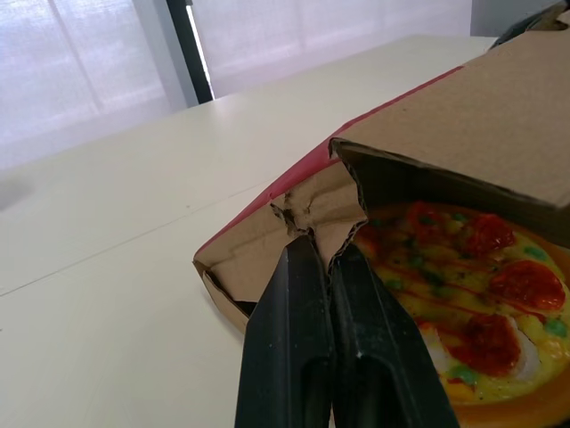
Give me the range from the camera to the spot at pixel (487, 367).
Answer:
16.4 centimeters.
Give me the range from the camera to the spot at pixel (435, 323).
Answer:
19.0 centimeters.
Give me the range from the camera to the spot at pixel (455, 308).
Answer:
19.5 centimeters.
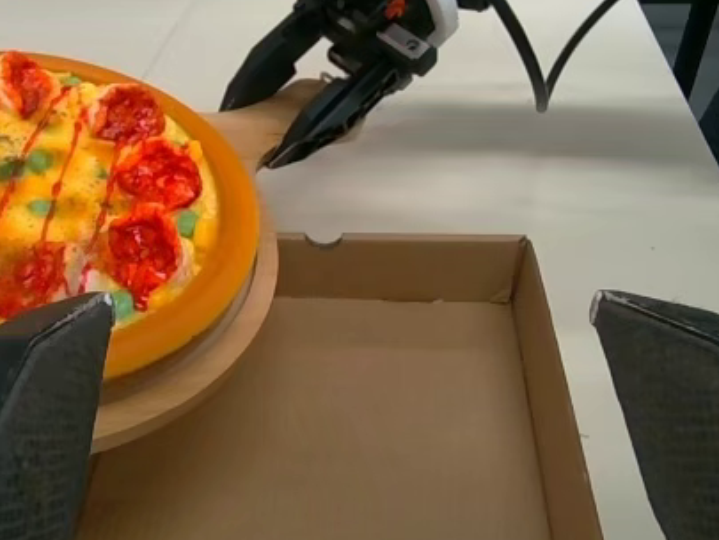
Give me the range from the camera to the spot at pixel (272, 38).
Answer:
33.1 centimeters.
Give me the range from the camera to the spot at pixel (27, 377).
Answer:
6.8 centimeters.
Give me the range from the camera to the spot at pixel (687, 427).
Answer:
8.2 centimeters.
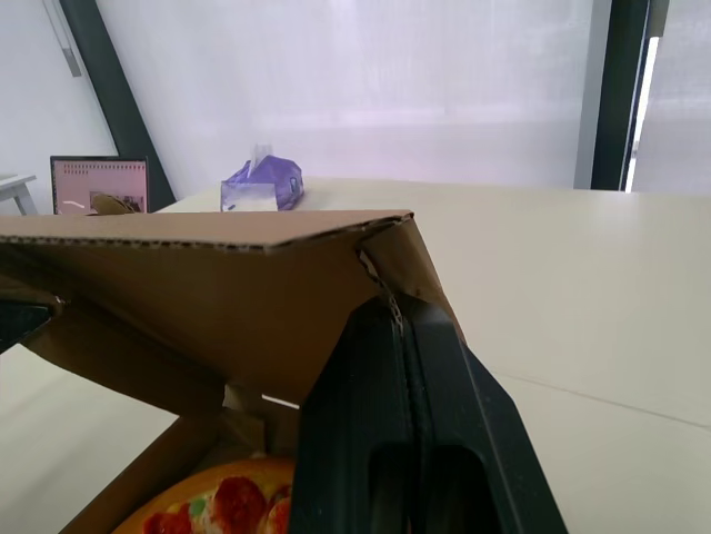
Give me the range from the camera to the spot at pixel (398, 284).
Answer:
8.8 centimeters.
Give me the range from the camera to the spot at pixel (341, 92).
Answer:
91.5 centimeters.
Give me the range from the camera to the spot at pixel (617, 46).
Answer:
63.7 centimeters.
